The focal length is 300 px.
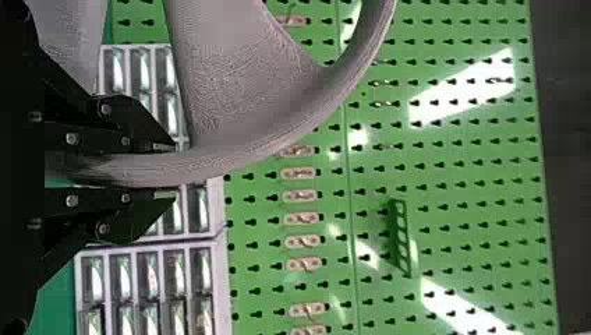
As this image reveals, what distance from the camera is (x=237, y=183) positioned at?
0.647 m

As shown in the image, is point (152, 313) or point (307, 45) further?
point (307, 45)

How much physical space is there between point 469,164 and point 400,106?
0.212 m

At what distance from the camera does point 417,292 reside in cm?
67.6

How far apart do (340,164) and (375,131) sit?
0.110 meters

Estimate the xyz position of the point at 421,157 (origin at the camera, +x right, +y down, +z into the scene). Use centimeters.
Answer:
(28.7, -3.1, 69.3)

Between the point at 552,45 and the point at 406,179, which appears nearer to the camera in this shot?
the point at 406,179

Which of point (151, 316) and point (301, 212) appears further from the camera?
point (301, 212)

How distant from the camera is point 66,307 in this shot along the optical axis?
1.452 feet

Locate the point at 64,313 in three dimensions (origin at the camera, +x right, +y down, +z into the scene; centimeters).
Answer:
(-34.3, 21.1, 43.9)

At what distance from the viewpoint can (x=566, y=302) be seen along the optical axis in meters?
0.768

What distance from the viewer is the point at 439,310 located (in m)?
0.680

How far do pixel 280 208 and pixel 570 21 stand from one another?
0.929 metres

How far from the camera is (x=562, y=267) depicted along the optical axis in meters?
0.777

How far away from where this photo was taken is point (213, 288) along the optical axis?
1.581ft

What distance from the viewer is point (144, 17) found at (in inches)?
25.26

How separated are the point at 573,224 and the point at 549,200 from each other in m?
0.092

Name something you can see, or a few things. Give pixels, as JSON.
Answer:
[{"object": "wheel", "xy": [230, 98]}]
